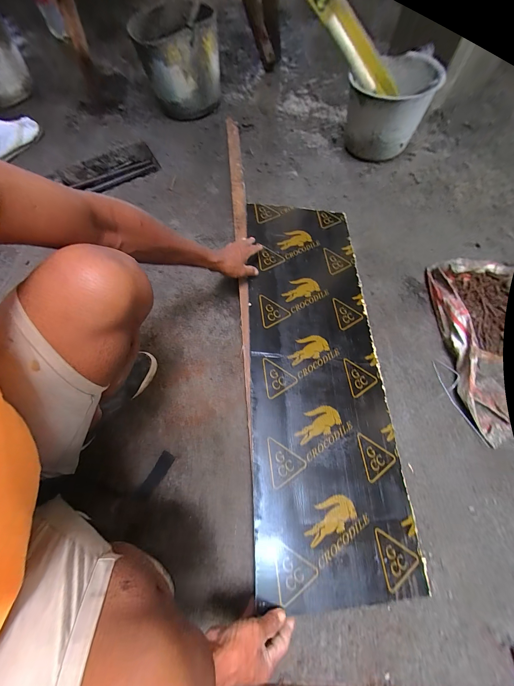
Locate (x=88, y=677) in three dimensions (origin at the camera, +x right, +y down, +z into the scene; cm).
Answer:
(-11.5, 22.8, 17.1)

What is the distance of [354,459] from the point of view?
0.523 metres

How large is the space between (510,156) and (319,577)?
137.7 cm

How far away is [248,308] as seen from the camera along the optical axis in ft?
2.056

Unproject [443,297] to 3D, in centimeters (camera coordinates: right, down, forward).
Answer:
(47.4, -11.5, 63.8)

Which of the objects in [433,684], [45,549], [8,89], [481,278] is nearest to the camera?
[45,549]

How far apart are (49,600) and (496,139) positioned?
157.9 centimetres

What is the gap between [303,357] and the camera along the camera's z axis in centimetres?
59.5

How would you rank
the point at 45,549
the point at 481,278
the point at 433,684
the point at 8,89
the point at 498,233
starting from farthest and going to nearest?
1. the point at 8,89
2. the point at 498,233
3. the point at 481,278
4. the point at 433,684
5. the point at 45,549

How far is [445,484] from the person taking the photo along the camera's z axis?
51.9 centimetres

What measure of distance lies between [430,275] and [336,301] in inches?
11.25

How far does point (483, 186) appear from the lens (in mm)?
828

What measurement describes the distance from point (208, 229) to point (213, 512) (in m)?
0.768

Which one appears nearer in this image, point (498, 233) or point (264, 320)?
point (264, 320)

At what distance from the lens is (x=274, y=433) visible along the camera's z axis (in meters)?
0.519

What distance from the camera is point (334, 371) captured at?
1.936ft

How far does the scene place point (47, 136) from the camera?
3.157 feet

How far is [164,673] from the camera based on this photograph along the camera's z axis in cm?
17.7

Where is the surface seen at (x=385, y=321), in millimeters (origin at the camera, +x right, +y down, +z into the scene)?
(343, -58, 672)

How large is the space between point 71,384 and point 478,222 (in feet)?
3.632

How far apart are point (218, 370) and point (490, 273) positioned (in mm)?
792

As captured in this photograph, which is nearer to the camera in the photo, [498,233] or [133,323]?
[133,323]

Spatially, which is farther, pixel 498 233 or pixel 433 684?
pixel 498 233
